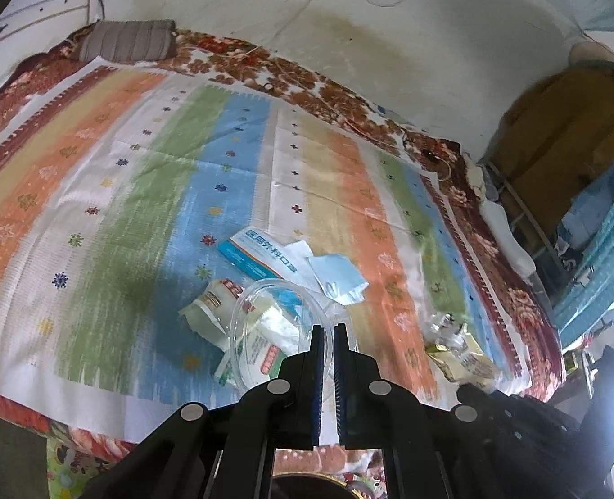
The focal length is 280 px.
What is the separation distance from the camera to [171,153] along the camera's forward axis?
17.93 inches

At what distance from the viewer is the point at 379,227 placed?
60.3 centimetres

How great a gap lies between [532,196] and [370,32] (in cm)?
99.7

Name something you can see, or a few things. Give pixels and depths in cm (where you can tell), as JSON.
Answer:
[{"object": "striped blanket", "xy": [121, 195], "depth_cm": 35.0}, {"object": "blue face mask", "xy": [337, 278], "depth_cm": 42.0}, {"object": "blue-and-white mask packet", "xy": [261, 254], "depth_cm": 38.5}, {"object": "grey pillow", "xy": [130, 42]}, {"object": "cream wrapper", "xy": [214, 306], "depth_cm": 24.6}, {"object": "clear plastic cup", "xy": [270, 330]}]

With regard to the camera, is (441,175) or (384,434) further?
(441,175)

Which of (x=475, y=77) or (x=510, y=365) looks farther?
(x=475, y=77)

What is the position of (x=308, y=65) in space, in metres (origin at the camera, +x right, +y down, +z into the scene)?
(-0.009, -0.777, 0.978)

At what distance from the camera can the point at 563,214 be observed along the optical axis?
0.749 metres

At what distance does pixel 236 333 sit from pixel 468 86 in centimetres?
138.0

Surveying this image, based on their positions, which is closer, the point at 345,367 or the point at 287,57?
the point at 345,367

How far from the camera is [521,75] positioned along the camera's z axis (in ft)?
2.777

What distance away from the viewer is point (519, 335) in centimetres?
58.7

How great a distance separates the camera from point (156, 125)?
0.485 meters

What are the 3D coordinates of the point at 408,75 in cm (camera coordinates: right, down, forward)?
(42.5, -77.5, 98.2)

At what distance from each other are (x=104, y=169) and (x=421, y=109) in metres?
1.253

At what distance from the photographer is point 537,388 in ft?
1.614

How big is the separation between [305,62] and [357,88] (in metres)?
0.254

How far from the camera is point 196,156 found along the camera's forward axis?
0.481m
